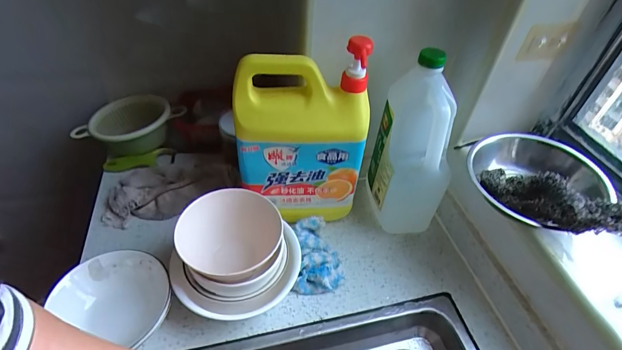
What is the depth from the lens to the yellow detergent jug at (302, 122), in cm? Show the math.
Opposite edges: (289, 54), (289, 222)
Actual size parallel to the image plane ≈ 23.2 cm
Size in pixels = 222 − 54 = 168 px
Focal length ≈ 340 px
Distance from the camera = focal length × actual size / size in pixels = 340 × 23.2 / 168 = 47.0 cm
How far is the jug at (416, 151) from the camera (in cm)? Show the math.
Opposite edges: (440, 49), (394, 233)
Actual size parallel to the image plane ≈ 28.6 cm
Size in pixels = √((440 − 394)² + (233 − 49)²) = 190 px
Distance from the camera = focal length × actual size / size in pixels = 340 × 28.6 / 190 = 51.2 cm
